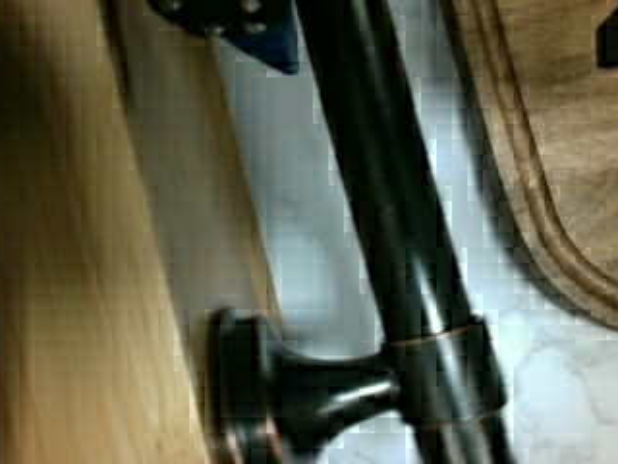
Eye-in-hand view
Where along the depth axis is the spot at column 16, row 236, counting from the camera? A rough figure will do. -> Approximately 4 inches.
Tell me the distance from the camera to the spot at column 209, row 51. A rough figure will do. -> The spot at column 209, row 51 sits about 8 inches away.
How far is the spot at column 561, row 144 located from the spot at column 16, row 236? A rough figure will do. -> roughly 7 inches
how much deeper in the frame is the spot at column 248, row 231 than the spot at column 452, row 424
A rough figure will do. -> The spot at column 248, row 231 is farther by 3 inches.
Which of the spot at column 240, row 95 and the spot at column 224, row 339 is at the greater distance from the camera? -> Farther: the spot at column 240, row 95
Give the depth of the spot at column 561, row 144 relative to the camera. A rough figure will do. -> I'd say 8 inches.
